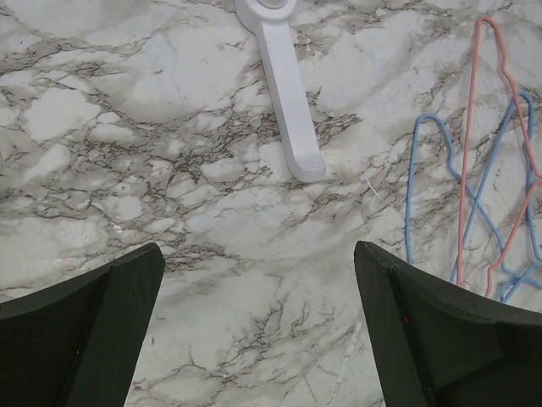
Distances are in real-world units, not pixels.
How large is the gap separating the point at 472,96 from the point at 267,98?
25.8 cm

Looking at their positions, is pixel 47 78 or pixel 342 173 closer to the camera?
pixel 47 78

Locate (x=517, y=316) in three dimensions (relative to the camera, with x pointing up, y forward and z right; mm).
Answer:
(-22, 67, 49)

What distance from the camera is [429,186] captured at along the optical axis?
38.6 cm

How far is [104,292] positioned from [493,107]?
1.622 ft

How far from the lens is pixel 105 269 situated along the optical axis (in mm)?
107

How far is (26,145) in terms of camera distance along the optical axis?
27.1cm

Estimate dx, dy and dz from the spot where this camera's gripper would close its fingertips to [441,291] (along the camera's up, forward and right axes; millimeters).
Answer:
(-4, -61, 52)

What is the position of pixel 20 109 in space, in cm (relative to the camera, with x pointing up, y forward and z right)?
(8.1, 27.2, -21.0)

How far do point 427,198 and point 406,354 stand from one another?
0.325 metres

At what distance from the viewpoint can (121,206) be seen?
288 millimetres

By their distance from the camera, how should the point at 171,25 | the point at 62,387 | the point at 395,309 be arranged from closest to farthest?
the point at 62,387
the point at 395,309
the point at 171,25

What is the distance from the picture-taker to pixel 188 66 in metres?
0.316

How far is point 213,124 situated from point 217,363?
222 mm

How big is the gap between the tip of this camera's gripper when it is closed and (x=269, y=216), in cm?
17.7

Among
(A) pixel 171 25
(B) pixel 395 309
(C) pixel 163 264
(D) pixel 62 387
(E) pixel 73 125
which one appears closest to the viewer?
(D) pixel 62 387

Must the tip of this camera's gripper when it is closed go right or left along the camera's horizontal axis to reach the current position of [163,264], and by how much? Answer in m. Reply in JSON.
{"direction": "left", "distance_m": 0.042}

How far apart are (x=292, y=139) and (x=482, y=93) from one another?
0.284 m

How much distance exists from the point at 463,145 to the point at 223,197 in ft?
0.996

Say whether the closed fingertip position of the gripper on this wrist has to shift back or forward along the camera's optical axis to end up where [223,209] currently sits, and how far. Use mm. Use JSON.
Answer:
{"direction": "forward", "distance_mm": 164}

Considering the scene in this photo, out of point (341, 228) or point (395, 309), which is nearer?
point (395, 309)

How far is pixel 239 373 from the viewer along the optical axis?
0.998 feet

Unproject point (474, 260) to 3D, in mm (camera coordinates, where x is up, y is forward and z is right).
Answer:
(-63, 395, 241)

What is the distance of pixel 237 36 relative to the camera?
333 mm

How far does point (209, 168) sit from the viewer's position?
0.313 metres

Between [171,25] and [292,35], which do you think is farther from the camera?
[292,35]

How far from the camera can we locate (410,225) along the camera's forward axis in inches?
14.68
